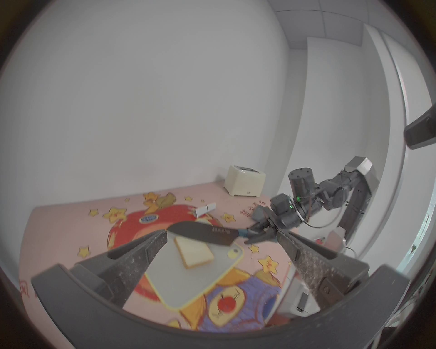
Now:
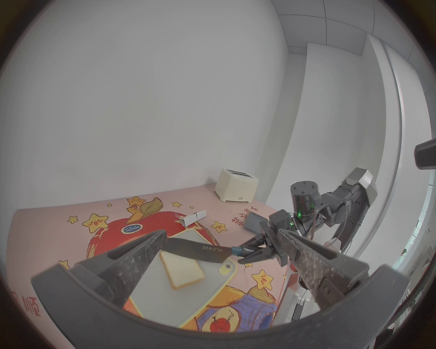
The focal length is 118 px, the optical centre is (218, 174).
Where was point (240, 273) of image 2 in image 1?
[247, 257]
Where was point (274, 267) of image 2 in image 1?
[280, 254]
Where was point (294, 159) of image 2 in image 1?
[301, 154]
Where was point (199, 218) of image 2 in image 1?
[209, 209]
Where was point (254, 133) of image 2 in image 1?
[260, 130]
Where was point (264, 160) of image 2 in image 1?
[271, 157]
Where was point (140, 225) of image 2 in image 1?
[156, 216]
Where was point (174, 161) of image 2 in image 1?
[185, 159]
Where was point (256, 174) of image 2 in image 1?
[264, 170]
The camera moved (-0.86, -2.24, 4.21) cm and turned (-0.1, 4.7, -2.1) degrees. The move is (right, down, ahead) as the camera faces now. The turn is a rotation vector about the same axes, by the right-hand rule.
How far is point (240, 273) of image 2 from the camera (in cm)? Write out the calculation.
Same point in image 1: (247, 257)
Lens distortion: too large to triangulate
Estimated depth ≈ 25.3 cm
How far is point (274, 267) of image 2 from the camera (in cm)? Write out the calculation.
Same point in image 1: (280, 254)
Lens distortion: too large to triangulate
Estimated depth ≈ 28.6 cm
